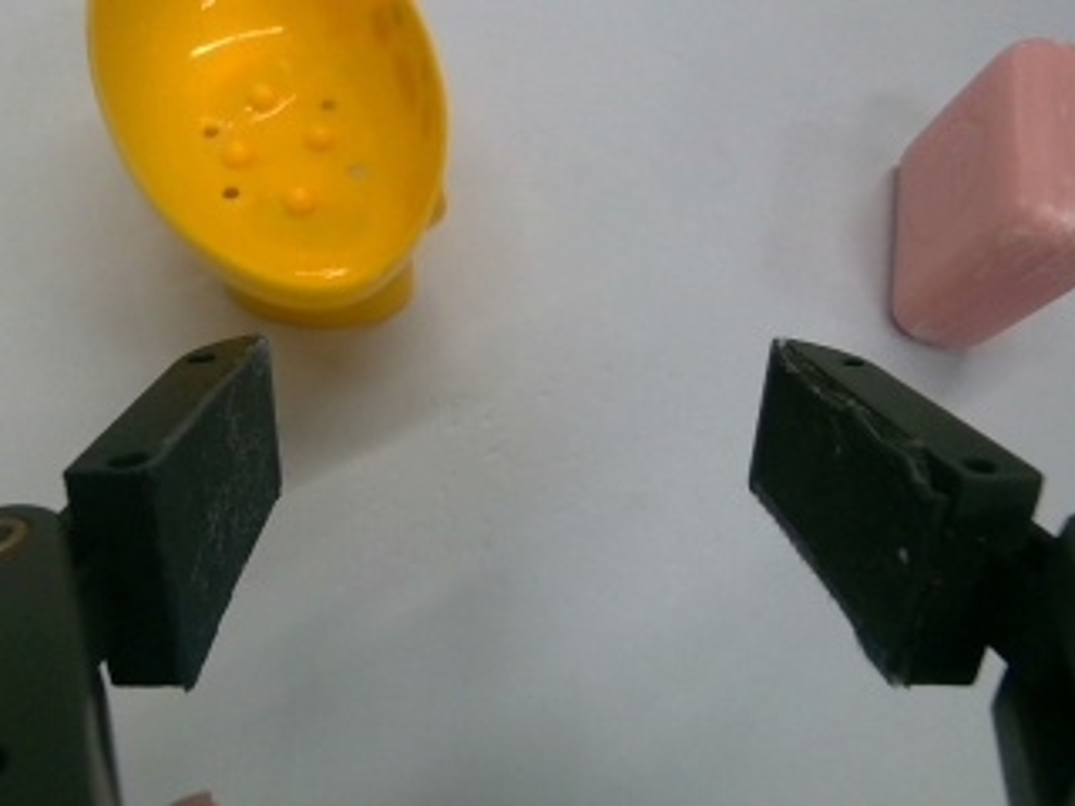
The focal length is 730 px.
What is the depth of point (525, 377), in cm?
19.6
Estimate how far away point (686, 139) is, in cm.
24.2
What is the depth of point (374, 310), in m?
0.190
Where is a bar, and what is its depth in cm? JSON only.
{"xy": [1012, 189], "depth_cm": 18.3}
